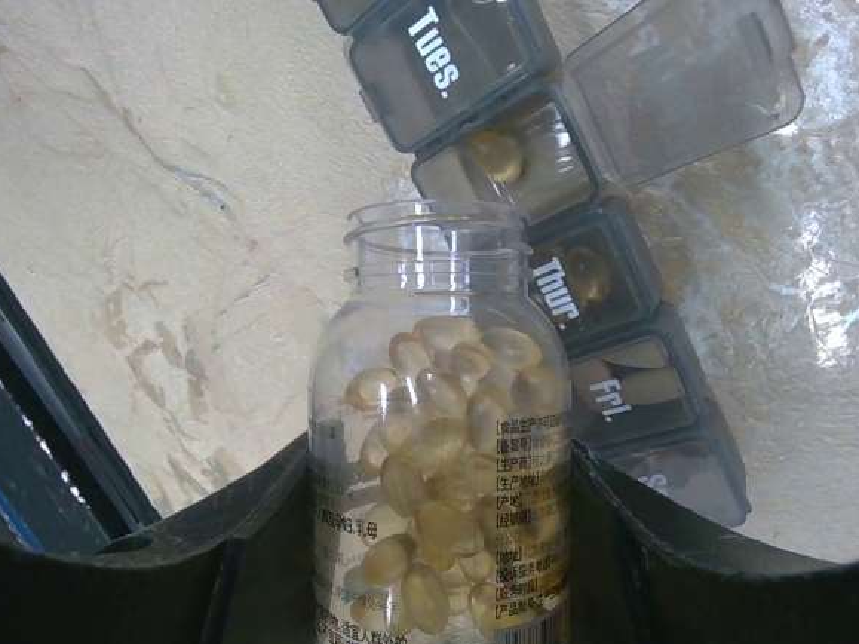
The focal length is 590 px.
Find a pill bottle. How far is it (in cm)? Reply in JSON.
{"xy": [441, 393], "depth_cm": 9.8}
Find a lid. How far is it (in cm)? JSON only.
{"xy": [684, 80], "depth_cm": 12.7}
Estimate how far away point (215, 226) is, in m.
0.188
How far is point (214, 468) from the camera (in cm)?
23.9
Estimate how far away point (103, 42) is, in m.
0.174
